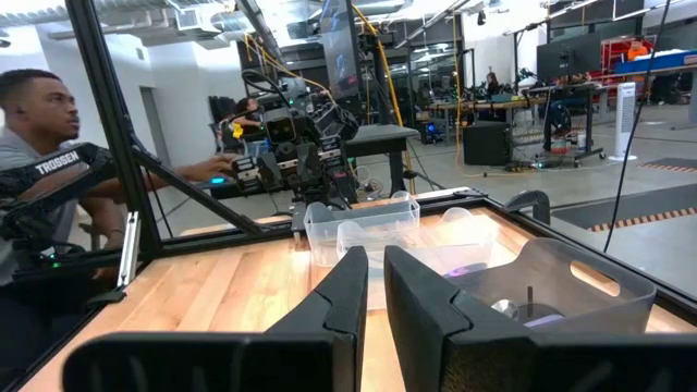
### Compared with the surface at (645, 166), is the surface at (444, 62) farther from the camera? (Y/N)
Y

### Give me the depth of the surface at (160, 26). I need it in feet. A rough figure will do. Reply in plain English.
Looking through the camera, the surface at (160, 26) is about 15 ft away.

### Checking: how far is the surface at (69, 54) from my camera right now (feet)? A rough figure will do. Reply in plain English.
The depth of the surface at (69, 54) is 14 ft.

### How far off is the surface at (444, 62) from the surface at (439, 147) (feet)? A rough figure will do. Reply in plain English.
As the crow flies, the surface at (439, 147) to the surface at (444, 62) is 4 ft.

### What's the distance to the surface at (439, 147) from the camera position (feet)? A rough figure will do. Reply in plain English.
Measured from the camera, the surface at (439, 147) is 17 ft away.

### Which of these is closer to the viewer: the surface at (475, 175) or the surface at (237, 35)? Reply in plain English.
Comparing the surface at (475, 175) and the surface at (237, 35), the smaller distance from the camera belongs to the surface at (475, 175).

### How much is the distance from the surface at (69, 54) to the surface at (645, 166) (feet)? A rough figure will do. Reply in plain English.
The surface at (645, 166) lies at a distance from the surface at (69, 54) of about 22 ft.

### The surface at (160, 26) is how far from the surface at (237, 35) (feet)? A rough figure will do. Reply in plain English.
As the crow flies, the surface at (237, 35) to the surface at (160, 26) is 3 ft.

